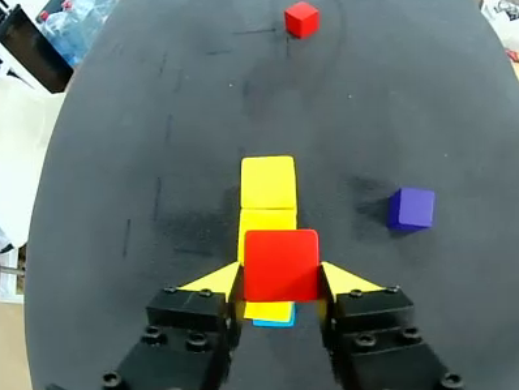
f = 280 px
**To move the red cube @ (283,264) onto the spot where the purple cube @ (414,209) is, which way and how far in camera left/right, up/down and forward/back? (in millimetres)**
105 mm to the right, 4 mm up, 93 mm forward.

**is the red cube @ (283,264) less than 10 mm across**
No.

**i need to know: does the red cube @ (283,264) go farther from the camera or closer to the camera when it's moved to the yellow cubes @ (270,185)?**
Farther.

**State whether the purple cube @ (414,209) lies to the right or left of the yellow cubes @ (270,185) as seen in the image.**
Right.

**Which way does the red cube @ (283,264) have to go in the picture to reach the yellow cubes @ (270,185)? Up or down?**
Up.

